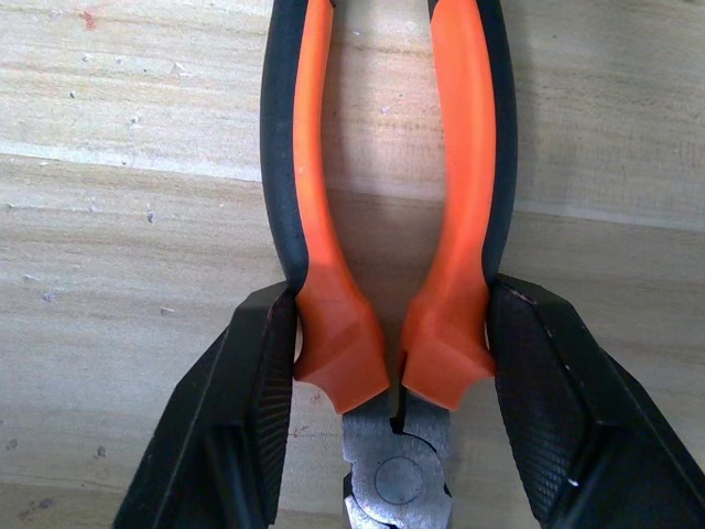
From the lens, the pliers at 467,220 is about 86 mm away.
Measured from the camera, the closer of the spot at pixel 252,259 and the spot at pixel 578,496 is the spot at pixel 578,496.
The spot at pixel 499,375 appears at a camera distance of 86 mm.
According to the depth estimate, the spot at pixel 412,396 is 89 mm from the camera.
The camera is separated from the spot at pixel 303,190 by 86 mm.
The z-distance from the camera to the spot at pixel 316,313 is 86 mm.
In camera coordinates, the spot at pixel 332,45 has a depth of 102 mm.
